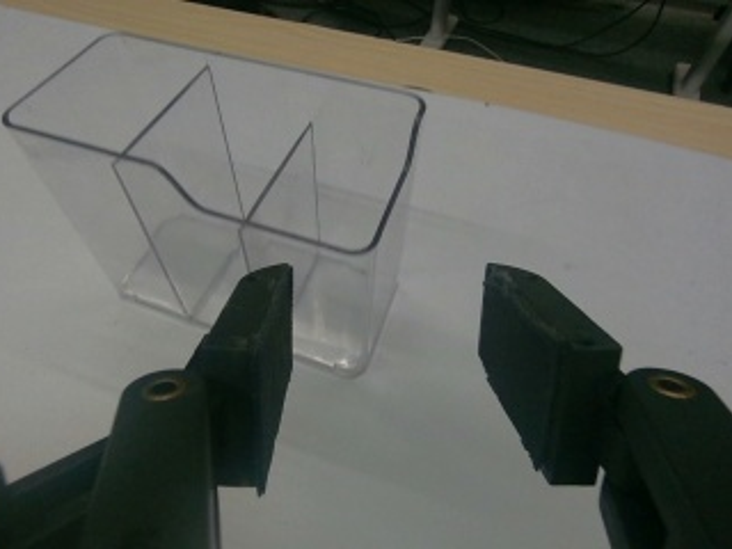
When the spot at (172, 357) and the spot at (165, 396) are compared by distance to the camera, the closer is the spot at (165, 396).
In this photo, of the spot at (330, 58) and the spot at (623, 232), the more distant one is the spot at (330, 58).
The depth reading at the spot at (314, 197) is 0.22 m.
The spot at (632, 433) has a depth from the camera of 0.07 m.
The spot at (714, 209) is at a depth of 0.28 m.
